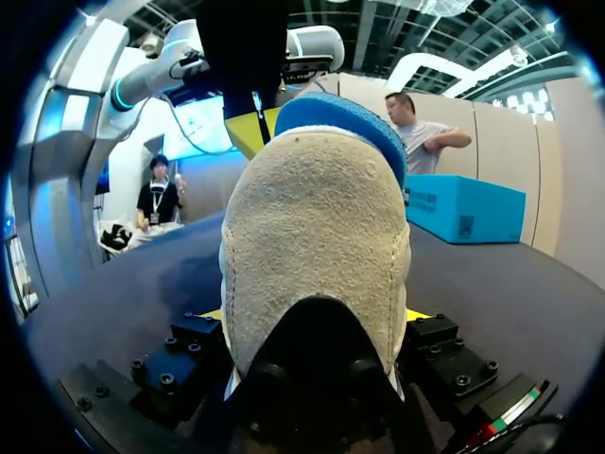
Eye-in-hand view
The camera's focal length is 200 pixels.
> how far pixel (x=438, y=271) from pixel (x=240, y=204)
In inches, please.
Straight line: 10.3 in.
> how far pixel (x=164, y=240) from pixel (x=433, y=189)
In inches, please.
Straight line: 24.3 in.
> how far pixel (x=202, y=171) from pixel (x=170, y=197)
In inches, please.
Straight line: 20.6 in.
